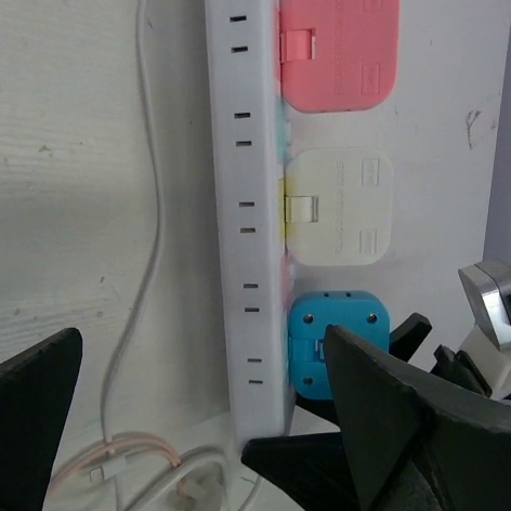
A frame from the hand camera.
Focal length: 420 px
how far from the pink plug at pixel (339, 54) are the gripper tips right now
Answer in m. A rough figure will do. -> about 0.15 m
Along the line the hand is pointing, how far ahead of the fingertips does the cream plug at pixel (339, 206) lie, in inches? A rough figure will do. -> about 4 in
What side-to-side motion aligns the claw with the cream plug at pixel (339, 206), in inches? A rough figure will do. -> right: 3 in
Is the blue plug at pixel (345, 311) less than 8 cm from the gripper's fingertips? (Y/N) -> N
